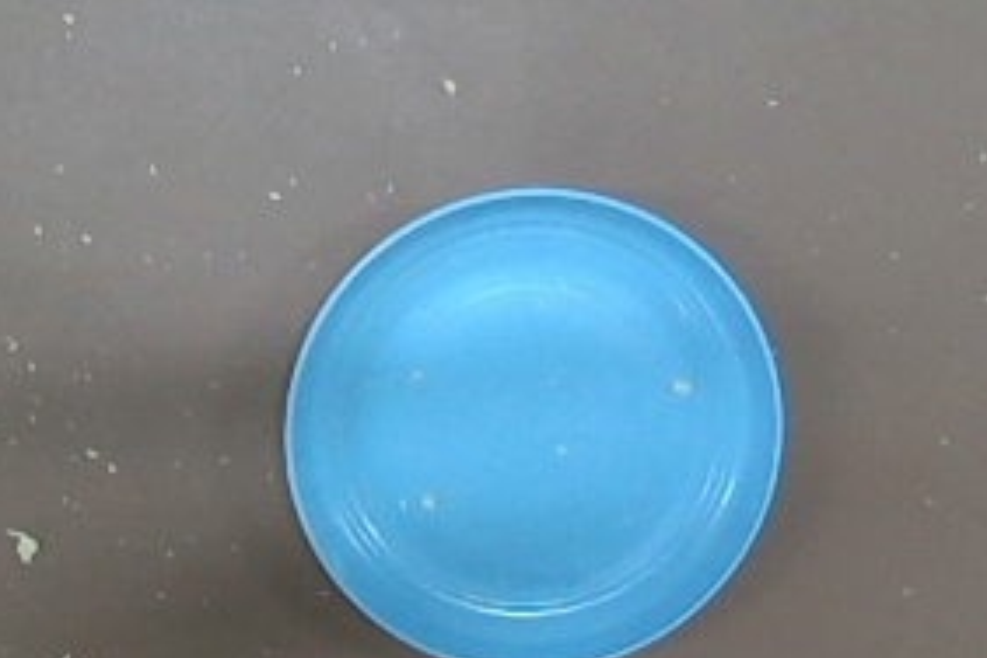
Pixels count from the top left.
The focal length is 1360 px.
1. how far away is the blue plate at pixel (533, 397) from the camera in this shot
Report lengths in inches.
Somewhere near 21.8 in.
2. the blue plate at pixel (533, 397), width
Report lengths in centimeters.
Around 19.7 cm, I'd say.
